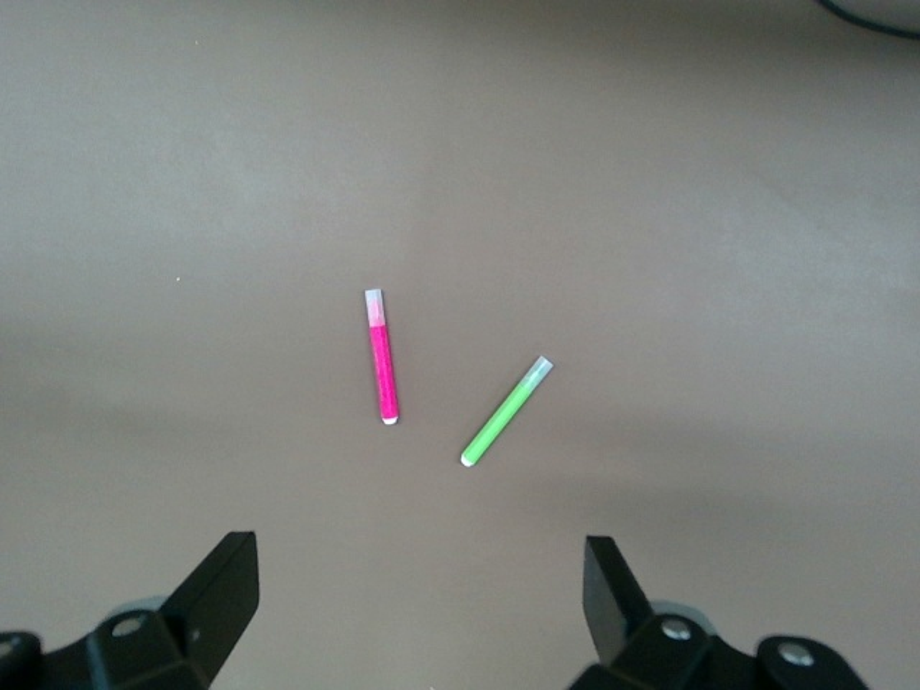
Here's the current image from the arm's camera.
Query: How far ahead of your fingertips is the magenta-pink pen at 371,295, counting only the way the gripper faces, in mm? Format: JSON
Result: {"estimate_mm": 386}
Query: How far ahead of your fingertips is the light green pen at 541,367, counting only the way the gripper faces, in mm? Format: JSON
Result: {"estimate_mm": 380}
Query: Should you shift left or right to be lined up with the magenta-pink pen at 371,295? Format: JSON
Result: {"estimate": "left"}
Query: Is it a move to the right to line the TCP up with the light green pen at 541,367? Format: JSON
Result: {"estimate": true}
